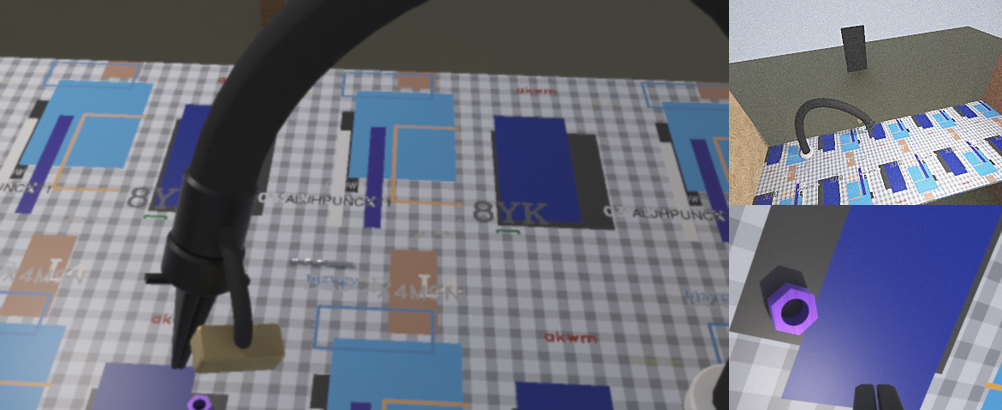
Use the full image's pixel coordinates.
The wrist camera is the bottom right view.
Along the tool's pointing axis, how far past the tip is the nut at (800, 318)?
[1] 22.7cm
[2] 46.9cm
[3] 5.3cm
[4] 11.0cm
3
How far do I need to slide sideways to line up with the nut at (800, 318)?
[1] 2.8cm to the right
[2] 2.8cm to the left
2
